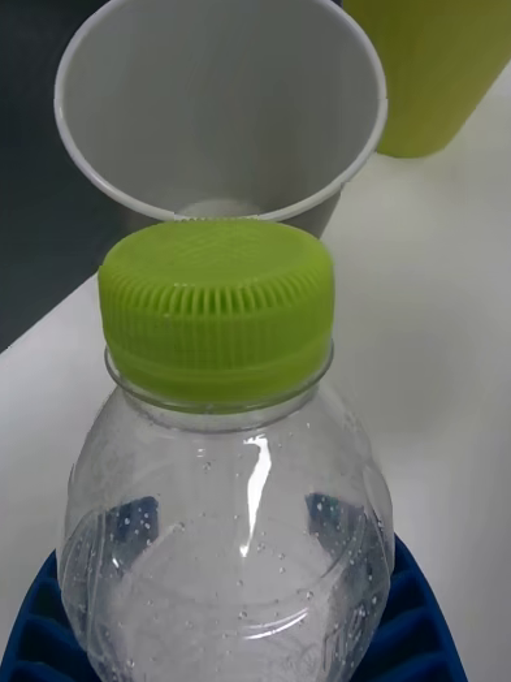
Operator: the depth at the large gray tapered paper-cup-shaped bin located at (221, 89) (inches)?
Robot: Approx. 17.1 in.
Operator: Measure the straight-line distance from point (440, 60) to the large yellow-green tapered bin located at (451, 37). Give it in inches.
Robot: Approx. 1.0 in.
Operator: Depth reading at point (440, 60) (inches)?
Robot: Approx. 18.0 in.
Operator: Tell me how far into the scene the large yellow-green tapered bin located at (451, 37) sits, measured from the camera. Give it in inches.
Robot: Approx. 17.0 in.
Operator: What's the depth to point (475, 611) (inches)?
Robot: Approx. 17.2 in.
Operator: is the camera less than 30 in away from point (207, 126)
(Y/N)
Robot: Y.
